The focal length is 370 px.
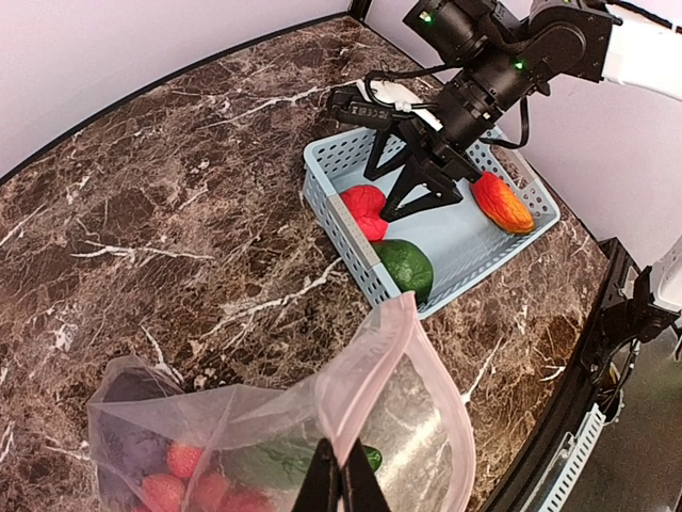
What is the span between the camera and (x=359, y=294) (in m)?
0.41

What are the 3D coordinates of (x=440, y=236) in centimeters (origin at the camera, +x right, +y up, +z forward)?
(14.1, 2.8, 46.1)

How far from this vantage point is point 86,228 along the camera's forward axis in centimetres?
35.7

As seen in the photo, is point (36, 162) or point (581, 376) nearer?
point (36, 162)

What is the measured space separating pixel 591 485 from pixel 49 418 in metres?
0.70

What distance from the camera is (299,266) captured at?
1.322 ft

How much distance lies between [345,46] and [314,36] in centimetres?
5.9

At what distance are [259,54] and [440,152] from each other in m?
0.40

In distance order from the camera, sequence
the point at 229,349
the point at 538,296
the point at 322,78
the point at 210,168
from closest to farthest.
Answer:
the point at 229,349 < the point at 210,168 < the point at 538,296 < the point at 322,78

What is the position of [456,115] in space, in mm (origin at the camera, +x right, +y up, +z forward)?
(108, 123, 289)

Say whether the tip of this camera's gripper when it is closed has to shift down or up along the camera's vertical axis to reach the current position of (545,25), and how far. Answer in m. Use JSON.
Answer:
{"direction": "up", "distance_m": 0.226}

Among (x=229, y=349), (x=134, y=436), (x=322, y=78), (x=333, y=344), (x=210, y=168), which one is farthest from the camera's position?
(x=322, y=78)

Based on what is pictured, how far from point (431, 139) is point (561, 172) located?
0.47 meters

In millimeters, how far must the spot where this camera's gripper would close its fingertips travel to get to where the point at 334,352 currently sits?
286

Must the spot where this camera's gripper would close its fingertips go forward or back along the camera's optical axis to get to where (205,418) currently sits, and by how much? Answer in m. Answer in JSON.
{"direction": "forward", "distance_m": 0.197}

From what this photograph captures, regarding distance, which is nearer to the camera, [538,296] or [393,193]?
[393,193]

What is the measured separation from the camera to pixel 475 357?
1.342ft

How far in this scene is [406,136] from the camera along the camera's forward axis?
0.31 meters

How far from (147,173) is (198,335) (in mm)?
210

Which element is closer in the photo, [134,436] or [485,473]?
[134,436]

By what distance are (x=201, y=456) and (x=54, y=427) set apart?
0.17m

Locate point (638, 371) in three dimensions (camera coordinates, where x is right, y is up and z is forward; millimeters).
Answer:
(539, -200, 463)

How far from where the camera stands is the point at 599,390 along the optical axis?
1.428ft

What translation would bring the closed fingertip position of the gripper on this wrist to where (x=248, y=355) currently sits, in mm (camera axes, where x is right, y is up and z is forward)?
(-86, -44, 260)

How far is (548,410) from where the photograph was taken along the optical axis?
40.4cm

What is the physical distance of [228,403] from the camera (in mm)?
308

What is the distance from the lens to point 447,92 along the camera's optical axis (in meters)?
0.29
